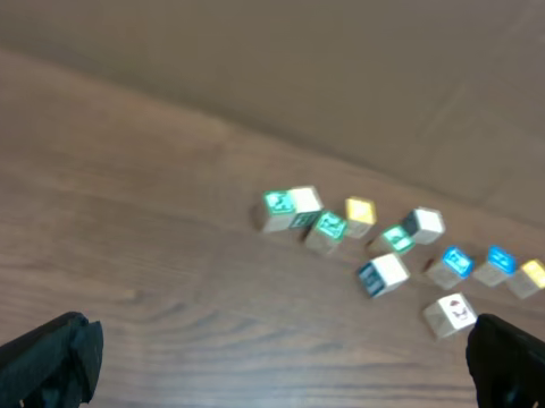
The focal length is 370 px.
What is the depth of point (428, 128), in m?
0.463
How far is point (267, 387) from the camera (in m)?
0.295
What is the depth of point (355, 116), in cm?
46.6
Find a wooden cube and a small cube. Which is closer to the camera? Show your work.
Wooden cube: pixel (534, 278), depth ~ 42.6 cm
Small cube: pixel (382, 273), depth ~ 36.4 cm
Compare the depths: 36.4 < 42.6
Answer: small cube
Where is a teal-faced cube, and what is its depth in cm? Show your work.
Location: (324, 238)
Opposite edges: (317, 251), (335, 216)
Span in pixels = sqrt((335 - 317)**2 + (251 - 216)**2) = 39 px
Real span ~ 4.2 cm
Depth = focal length * real span / span in pixels = 370 * 4.2 / 39 = 39.8 cm
